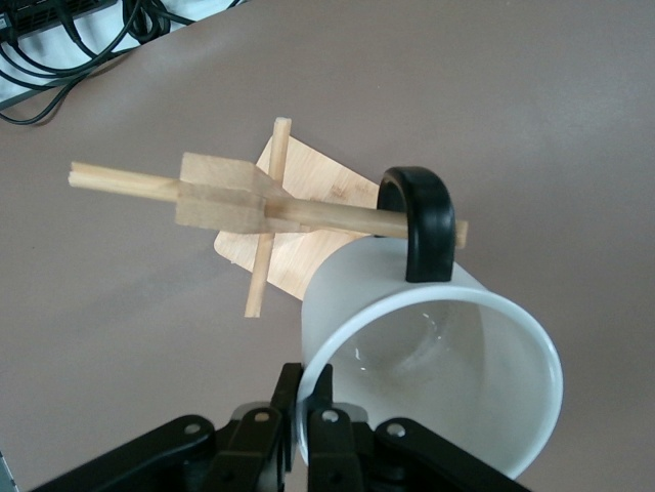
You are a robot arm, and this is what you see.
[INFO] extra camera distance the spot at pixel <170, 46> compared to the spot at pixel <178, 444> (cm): 36.6
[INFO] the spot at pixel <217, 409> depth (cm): 48.8
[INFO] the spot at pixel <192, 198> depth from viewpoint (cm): 14.2
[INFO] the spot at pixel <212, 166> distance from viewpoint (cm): 14.1
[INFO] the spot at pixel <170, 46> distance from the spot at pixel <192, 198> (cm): 42.2
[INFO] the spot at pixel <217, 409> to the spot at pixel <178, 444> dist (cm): 42.3
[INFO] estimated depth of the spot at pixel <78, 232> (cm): 48.2
